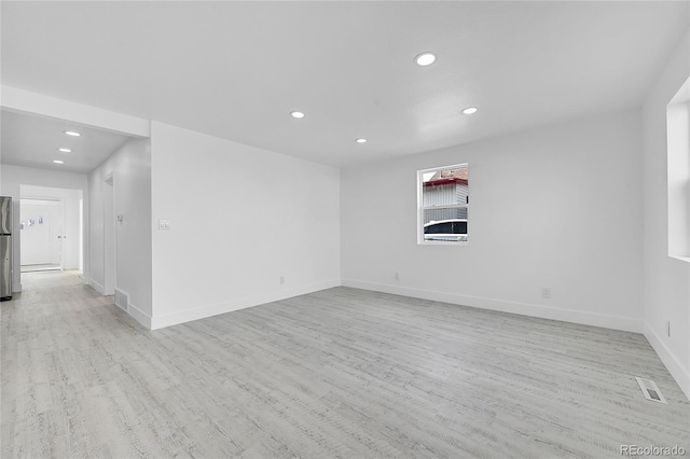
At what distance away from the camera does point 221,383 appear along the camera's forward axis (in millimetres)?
2166

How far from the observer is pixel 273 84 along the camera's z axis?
2.51 m

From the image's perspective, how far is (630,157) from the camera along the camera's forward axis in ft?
10.2

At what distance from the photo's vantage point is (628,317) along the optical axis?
313cm

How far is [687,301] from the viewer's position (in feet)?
6.34

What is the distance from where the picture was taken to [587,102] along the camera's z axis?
2920 millimetres

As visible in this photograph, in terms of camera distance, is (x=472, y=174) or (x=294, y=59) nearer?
(x=294, y=59)

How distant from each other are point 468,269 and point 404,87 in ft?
9.47

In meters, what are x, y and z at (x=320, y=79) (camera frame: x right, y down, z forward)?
(-0.21, -1.30, 2.42)

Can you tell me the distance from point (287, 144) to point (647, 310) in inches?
189

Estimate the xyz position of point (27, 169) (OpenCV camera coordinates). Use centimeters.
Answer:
(-653, -123, 577)

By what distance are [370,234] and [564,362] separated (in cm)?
357

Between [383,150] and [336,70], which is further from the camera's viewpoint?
[383,150]

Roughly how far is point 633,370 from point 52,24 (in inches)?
191

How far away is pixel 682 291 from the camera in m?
2.00

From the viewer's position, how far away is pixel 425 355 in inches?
103

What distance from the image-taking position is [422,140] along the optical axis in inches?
163

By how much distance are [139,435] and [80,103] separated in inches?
126

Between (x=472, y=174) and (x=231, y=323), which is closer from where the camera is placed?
(x=231, y=323)

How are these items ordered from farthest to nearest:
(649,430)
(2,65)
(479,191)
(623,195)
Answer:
(479,191) > (623,195) > (2,65) > (649,430)

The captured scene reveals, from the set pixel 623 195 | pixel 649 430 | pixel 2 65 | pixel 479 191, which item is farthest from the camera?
pixel 479 191

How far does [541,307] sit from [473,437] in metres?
2.78

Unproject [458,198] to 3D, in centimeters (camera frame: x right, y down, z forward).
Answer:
(183, -49, 451)
